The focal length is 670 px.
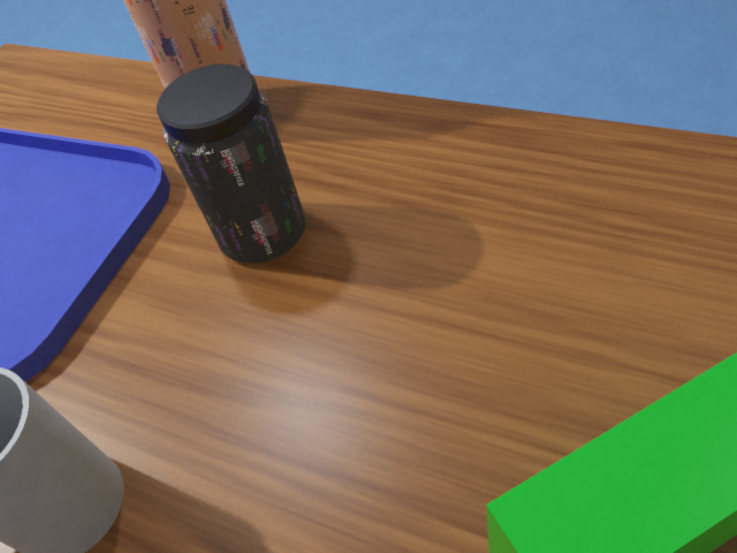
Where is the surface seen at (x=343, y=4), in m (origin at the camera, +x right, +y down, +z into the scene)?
(-0.075, -0.823, 2.012)

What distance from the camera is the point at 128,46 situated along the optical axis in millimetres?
2056

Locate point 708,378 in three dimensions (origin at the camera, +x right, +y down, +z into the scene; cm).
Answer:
(16.0, 4.8, 31.4)

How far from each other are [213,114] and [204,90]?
0.028 meters

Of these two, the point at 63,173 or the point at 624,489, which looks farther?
the point at 63,173

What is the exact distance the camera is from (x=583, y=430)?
1.260 ft

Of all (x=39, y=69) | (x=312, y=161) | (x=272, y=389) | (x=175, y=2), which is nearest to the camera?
(x=272, y=389)

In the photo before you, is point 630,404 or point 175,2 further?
point 175,2

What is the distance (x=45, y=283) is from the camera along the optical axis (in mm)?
523

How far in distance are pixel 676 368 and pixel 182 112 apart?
0.338 meters

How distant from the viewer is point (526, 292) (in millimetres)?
450

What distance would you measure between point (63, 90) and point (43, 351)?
1.164 ft

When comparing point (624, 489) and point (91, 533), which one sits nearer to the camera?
point (624, 489)

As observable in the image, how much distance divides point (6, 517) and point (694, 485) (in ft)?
1.066

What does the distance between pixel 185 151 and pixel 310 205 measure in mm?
137

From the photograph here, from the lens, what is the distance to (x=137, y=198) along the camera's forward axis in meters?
0.570

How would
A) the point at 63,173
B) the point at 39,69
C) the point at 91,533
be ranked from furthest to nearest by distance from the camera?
1. the point at 39,69
2. the point at 63,173
3. the point at 91,533

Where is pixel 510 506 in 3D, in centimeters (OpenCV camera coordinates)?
(6.2, 10.1, 29.1)

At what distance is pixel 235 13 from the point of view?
2081mm

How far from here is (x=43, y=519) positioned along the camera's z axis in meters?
0.347

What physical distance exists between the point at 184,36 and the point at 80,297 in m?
0.218

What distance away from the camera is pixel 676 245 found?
1.491 feet

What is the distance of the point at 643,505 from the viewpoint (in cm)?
28.3
